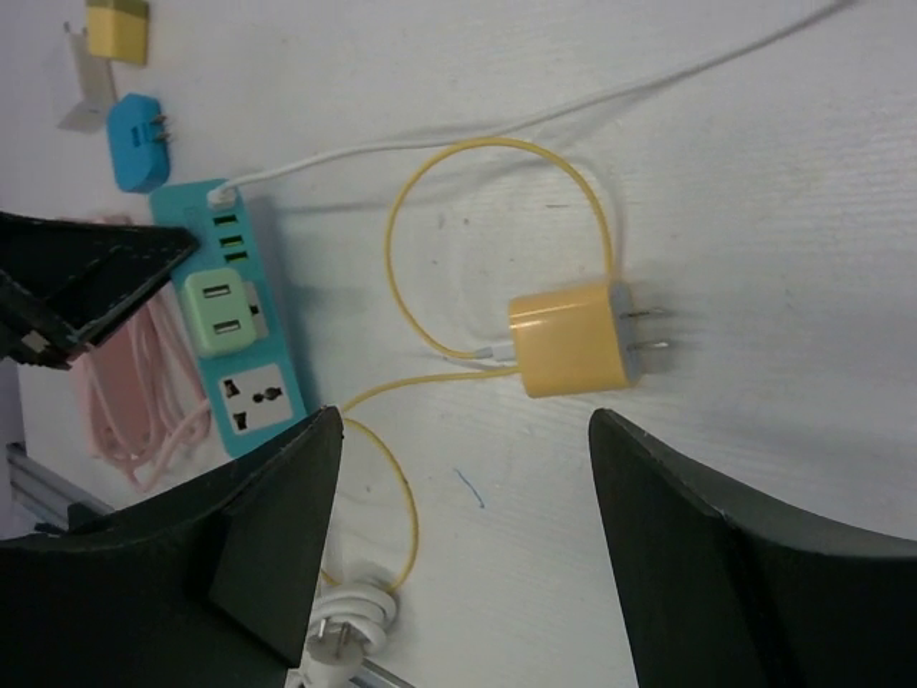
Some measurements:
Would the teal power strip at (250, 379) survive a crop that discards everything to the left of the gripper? no
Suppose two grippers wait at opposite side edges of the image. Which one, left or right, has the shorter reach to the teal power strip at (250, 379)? left
